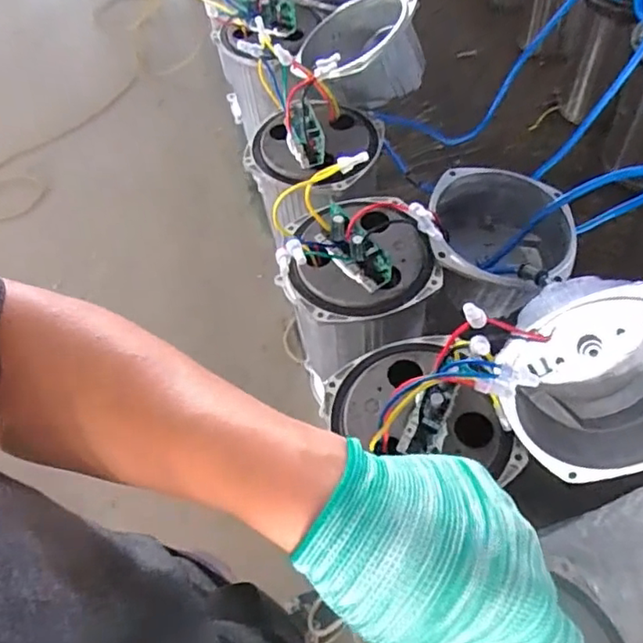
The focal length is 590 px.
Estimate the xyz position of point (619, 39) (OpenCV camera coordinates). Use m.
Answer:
(0.402, -0.380, 0.762)

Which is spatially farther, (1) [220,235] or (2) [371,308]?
(1) [220,235]

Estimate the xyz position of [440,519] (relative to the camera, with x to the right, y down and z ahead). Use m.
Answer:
(0.052, 0.086, 0.259)

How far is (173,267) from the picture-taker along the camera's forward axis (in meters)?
2.139

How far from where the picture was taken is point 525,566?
0.253 meters

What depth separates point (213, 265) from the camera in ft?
6.858

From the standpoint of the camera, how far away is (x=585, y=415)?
45.8 centimetres

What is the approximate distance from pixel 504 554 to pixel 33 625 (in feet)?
0.623

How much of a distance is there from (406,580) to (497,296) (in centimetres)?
31.4

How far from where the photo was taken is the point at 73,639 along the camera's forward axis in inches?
9.84

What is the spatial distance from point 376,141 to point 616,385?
1.094 ft

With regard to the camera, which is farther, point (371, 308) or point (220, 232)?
point (220, 232)

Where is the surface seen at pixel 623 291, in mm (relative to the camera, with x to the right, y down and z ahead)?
(187, -19, 357)

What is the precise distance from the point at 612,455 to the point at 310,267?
0.905 feet

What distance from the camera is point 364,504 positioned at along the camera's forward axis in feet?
0.843

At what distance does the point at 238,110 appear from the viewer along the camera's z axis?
39.90 inches

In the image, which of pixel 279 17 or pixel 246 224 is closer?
pixel 279 17

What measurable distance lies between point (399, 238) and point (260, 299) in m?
1.526

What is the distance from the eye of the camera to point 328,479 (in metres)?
0.263

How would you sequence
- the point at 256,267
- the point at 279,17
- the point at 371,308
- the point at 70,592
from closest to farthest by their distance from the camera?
1. the point at 70,592
2. the point at 371,308
3. the point at 279,17
4. the point at 256,267

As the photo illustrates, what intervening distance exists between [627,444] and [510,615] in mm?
233

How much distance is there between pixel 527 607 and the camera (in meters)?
0.246

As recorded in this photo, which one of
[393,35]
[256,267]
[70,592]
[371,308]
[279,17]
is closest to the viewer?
[70,592]
